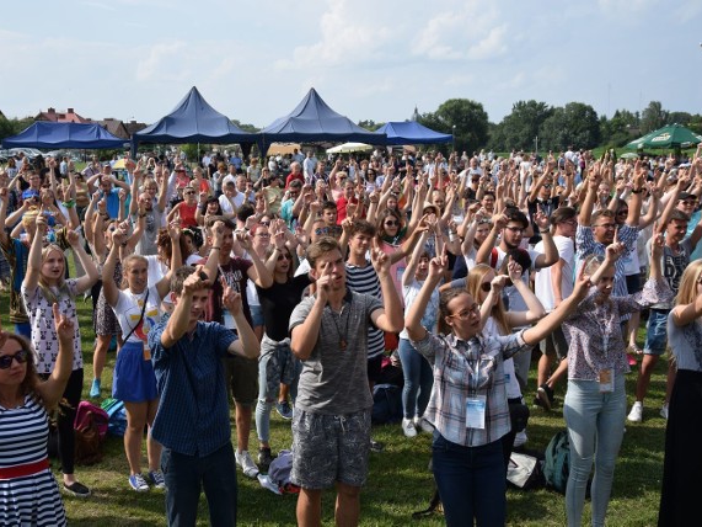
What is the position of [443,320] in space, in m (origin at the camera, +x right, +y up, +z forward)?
(0.49, -0.31, 3.76)

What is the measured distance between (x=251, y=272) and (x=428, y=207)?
298 cm

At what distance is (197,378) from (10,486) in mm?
976

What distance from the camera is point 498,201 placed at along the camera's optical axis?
874 cm

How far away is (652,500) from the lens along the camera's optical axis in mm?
4875

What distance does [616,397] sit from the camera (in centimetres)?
410

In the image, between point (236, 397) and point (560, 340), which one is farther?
point (560, 340)

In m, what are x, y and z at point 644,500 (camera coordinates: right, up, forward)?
(2.02, -1.63, 4.87)

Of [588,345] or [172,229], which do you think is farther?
[172,229]

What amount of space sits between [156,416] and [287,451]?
6.38 feet

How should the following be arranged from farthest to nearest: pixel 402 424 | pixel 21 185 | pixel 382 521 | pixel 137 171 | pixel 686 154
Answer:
pixel 686 154 > pixel 21 185 > pixel 137 171 > pixel 402 424 > pixel 382 521

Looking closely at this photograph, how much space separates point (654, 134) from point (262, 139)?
15.7m

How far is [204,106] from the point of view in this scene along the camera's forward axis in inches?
904

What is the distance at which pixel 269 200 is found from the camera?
12.3m

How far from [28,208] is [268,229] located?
11.0 ft

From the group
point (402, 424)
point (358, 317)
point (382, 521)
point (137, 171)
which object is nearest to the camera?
point (358, 317)

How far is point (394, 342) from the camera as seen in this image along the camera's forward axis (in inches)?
285

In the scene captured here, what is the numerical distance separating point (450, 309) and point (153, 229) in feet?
20.3

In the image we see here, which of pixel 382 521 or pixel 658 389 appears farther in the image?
pixel 658 389

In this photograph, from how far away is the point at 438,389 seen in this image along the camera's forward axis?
3.66 metres

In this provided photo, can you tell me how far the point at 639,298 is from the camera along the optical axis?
14.9 feet

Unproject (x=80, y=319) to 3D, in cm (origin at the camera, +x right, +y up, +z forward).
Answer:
(-379, -78, 975)

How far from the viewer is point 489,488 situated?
3.50 meters
